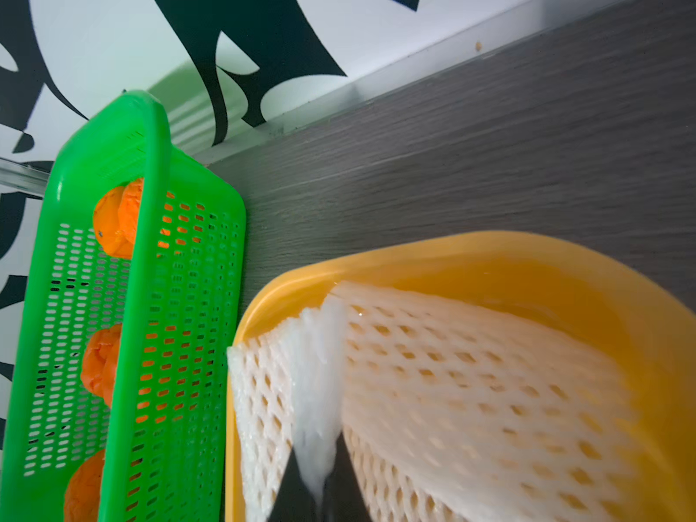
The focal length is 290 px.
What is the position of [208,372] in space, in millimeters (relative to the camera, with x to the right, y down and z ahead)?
(-99, 73, 197)

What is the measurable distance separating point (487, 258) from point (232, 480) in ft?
0.456

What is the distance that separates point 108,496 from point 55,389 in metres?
0.247

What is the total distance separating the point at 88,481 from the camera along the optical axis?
0.242 meters

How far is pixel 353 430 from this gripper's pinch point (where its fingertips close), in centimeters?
1.3

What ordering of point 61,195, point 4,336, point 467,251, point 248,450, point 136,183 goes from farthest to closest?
point 4,336 → point 61,195 → point 136,183 → point 248,450 → point 467,251

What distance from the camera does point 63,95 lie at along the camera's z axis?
10.39 inches

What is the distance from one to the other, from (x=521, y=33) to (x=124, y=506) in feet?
1.026

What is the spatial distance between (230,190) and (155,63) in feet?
0.381

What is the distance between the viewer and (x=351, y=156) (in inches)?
8.08

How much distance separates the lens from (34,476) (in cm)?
26.3

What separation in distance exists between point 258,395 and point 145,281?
84 millimetres

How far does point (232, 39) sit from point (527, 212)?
218 mm

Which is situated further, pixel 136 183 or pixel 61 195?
pixel 61 195

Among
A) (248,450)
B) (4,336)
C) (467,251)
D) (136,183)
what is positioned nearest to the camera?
(467,251)

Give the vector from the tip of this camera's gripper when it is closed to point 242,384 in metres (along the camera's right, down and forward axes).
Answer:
(-0.041, 0.002, 0.036)

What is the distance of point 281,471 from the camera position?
0.107m

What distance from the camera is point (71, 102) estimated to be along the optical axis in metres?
0.271

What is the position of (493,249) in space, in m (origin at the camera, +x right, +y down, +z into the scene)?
(0.042, -0.003, 0.091)

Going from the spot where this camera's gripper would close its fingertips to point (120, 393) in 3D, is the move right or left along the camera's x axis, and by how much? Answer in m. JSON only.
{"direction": "left", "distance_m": 0.104}

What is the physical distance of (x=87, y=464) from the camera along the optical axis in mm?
255

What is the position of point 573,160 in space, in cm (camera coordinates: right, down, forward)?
(9.9, -4.2, 14.0)

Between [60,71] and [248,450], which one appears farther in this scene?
[60,71]

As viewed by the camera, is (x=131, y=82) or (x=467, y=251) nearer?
(x=467, y=251)

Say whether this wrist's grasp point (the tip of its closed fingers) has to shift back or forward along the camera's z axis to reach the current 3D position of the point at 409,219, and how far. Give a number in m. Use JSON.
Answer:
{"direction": "forward", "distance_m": 0.082}

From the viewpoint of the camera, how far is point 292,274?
131 millimetres

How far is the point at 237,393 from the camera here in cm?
13.1
